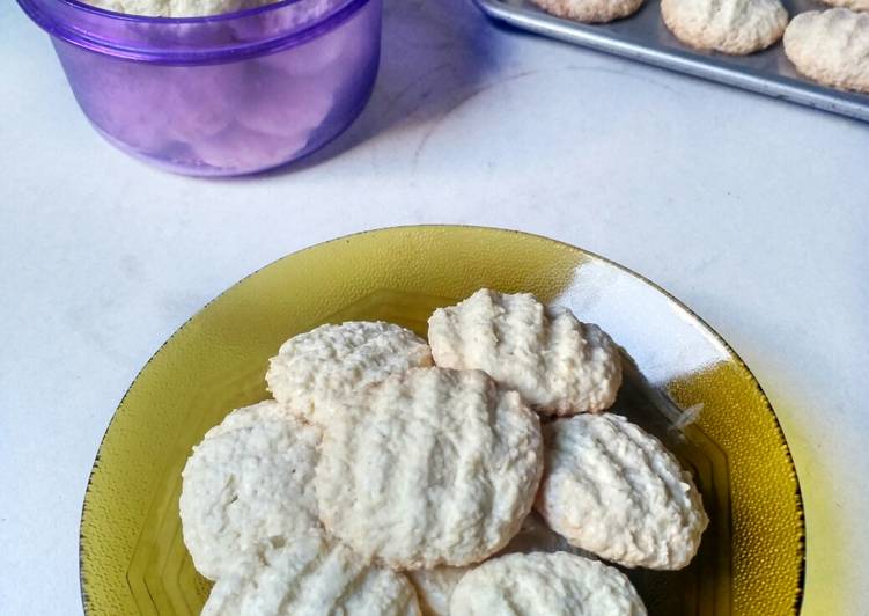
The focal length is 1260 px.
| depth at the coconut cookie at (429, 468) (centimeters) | 32.1 |
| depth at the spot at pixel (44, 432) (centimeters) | 41.4 |
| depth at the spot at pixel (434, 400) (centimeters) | 33.3 |
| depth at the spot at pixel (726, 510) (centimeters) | 34.8 |
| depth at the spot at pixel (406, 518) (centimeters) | 31.6 |
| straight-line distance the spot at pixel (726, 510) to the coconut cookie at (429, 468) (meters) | 0.087 |
